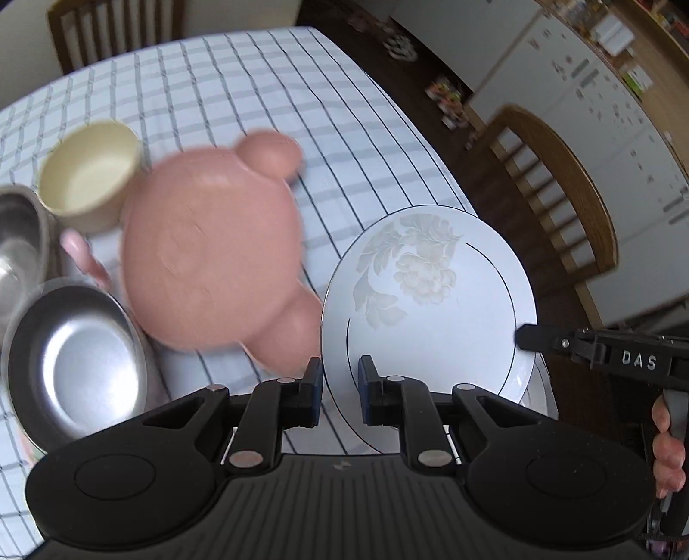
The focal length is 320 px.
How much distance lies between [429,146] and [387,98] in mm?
106

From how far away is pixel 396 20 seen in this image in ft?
5.907

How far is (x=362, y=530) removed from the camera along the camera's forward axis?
0.041m

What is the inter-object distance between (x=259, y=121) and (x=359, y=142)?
12.7 centimetres

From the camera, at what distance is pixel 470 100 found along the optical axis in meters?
1.710

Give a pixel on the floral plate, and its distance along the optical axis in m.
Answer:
(430, 302), 0.184 m

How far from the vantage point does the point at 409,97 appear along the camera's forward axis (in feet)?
5.538

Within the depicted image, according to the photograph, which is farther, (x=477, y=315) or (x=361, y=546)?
(x=477, y=315)

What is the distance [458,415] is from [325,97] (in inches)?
16.91

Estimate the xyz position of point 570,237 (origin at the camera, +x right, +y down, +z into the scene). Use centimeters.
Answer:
(131.5, -28.5, 149.7)

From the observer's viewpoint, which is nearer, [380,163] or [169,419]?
[169,419]

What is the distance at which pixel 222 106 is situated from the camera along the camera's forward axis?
33.5 cm

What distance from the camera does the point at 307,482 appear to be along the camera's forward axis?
0.053 meters

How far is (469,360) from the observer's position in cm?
18.4

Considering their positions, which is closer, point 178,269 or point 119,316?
point 119,316

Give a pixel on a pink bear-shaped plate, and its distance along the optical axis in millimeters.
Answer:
(211, 250), 274 millimeters

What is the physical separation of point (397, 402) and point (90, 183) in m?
0.356

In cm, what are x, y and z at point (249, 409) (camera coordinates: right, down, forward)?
(-2.5, 3.3, 8.0)

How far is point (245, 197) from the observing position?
29.6cm
